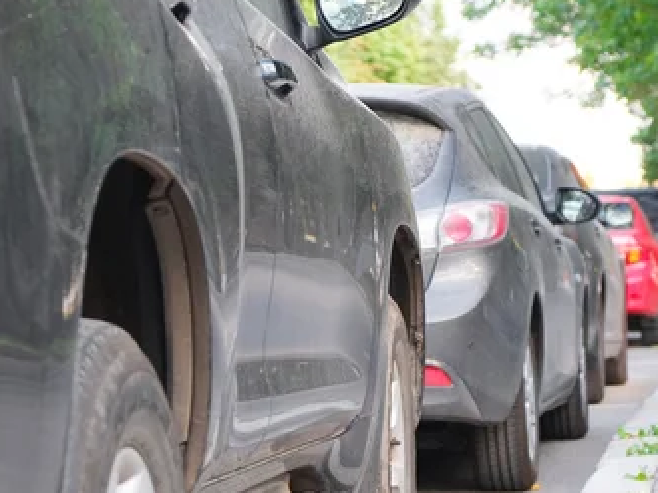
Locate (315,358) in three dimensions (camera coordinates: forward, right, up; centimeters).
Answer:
(460, -3, -23)

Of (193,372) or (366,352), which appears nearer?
(193,372)

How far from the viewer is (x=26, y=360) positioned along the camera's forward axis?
257 centimetres

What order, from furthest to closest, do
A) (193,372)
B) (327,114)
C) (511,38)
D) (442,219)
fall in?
(511,38) → (442,219) → (327,114) → (193,372)

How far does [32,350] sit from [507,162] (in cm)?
831

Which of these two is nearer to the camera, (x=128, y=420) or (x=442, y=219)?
(x=128, y=420)

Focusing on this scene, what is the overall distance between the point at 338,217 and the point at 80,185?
2.06 m

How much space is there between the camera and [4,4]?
8.71ft

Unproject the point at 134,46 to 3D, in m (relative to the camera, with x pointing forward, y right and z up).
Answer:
(3.15, -0.28, 0.28)

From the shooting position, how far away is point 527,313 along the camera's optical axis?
9629 mm

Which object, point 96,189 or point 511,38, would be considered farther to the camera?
point 511,38

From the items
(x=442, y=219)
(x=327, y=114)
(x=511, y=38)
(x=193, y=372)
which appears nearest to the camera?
(x=193, y=372)

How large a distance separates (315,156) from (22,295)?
207 centimetres

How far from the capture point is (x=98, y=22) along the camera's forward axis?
2.99 m

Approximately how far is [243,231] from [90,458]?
0.99 metres

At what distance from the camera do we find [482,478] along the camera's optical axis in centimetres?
967

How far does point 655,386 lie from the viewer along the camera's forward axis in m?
16.8

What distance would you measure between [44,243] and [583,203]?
9772 millimetres

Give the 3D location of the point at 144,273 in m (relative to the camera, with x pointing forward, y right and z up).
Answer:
(3.59, -0.30, -0.04)

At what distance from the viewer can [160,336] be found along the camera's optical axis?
361 cm

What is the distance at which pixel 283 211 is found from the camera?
13.6 feet

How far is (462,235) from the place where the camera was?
9448 millimetres

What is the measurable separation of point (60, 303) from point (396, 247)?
11.6 ft
